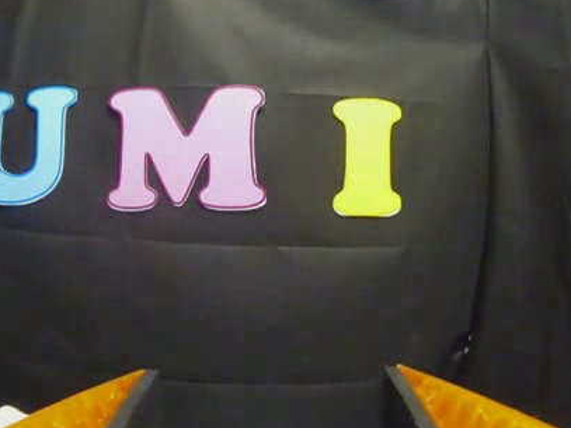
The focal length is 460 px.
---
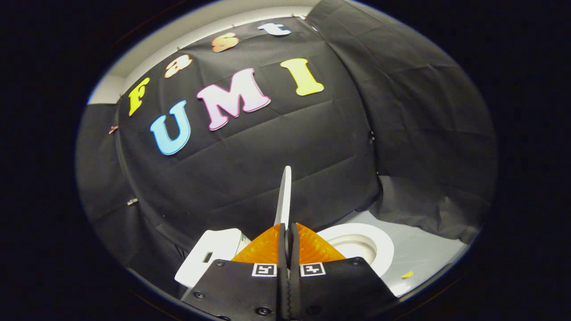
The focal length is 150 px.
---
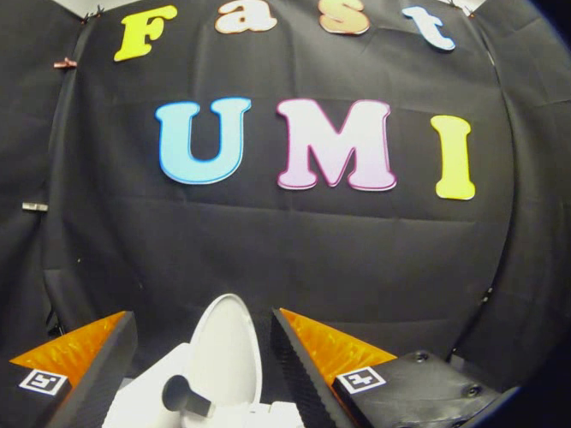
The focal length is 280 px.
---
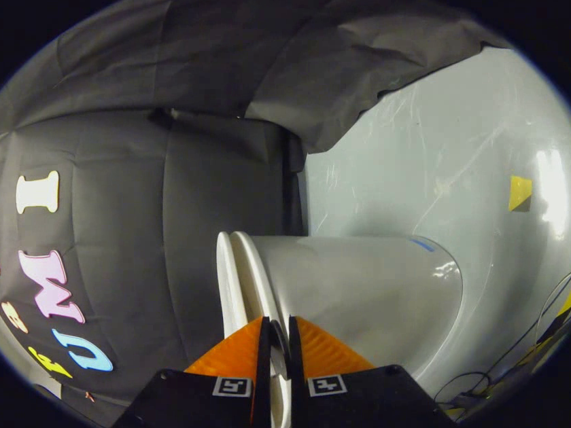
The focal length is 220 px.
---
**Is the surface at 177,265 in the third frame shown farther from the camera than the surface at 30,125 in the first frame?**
no

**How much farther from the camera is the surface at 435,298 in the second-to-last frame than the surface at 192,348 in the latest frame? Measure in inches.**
4.5 inches

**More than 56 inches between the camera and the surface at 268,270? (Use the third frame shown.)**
no

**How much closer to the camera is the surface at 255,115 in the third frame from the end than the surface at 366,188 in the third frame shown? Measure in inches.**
4.9 inches

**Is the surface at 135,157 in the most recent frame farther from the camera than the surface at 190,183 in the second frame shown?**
no

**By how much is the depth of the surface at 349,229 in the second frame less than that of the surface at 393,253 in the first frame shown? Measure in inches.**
22.5 inches

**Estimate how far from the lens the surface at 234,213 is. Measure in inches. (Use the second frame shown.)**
28.2 inches

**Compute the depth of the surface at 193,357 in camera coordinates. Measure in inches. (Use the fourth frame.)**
25.8 inches

